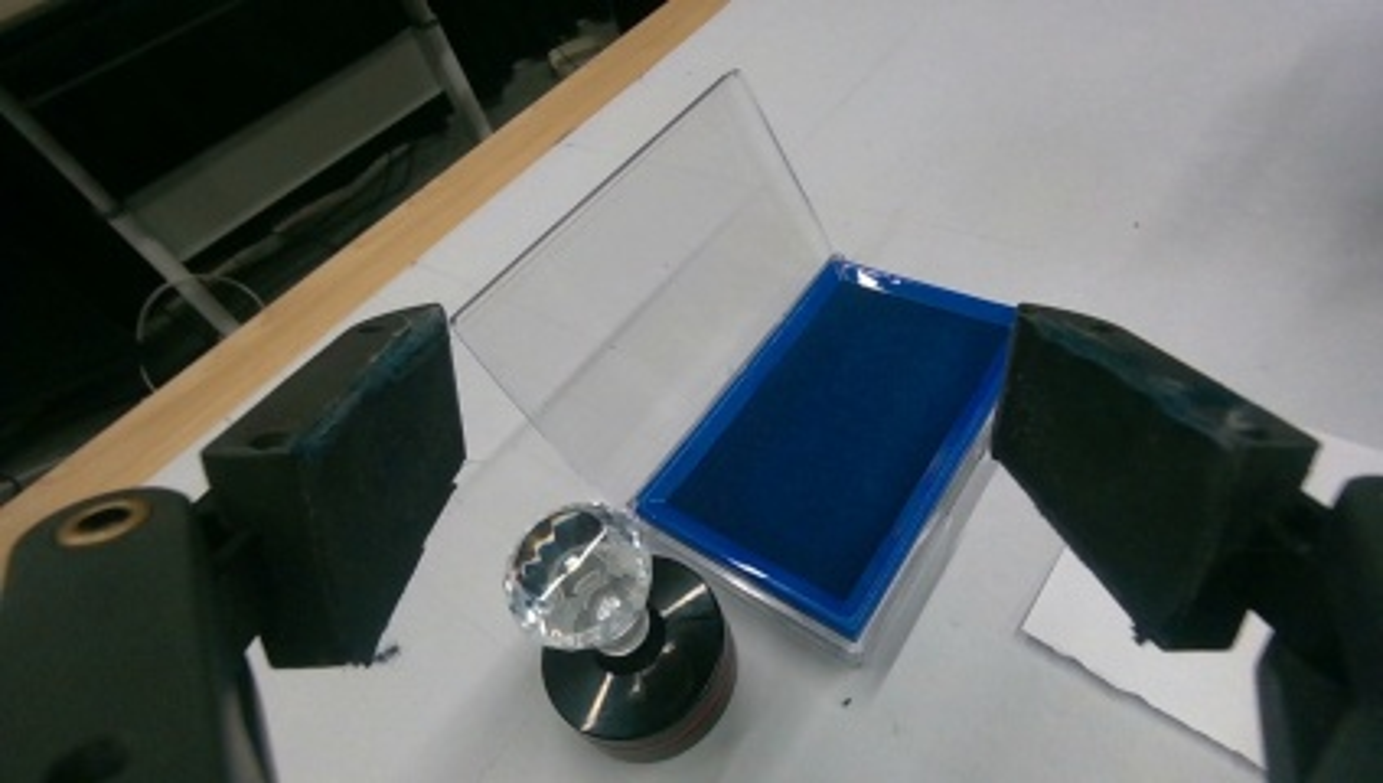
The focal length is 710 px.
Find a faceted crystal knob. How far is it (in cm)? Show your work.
Position in the image: (578, 579)
Opposite edges: (507, 572), (651, 582)
Size in pixels = √((651 − 507)² + (582 − 572)²) = 144 px
Real size ≈ 3.2 cm
Depth = focal length × real size / size in pixels = 710 × 3.2 / 144 = 15.8 cm
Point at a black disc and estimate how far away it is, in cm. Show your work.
Position in the image: (640, 699)
Opposite edges: (582, 729), (718, 613)
Size in pixels = √((718 − 582)² + (729 − 613)²) = 179 px
Real size ≈ 4.6 cm
Depth = focal length × real size / size in pixels = 710 × 4.6 / 179 = 18.2 cm
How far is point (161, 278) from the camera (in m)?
1.42
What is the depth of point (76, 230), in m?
1.29
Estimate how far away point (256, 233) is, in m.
1.55
